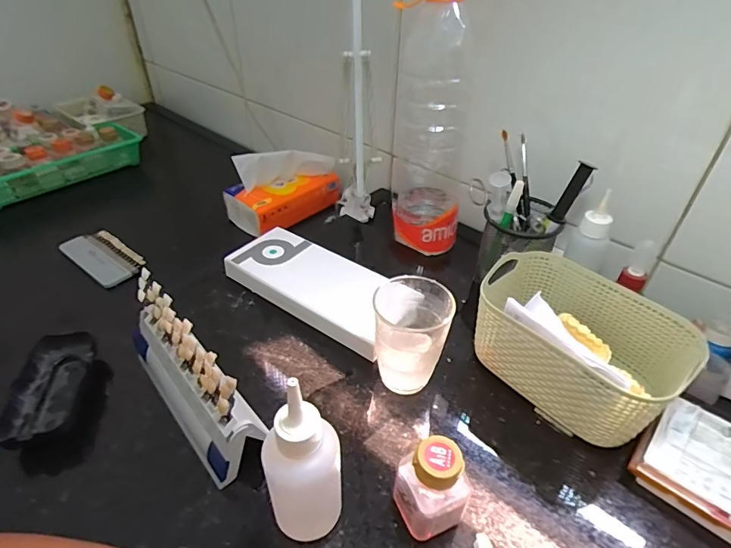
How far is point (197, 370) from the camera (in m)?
0.335
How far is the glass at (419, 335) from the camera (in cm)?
38.6
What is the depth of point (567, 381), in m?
0.351
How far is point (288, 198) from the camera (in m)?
0.678
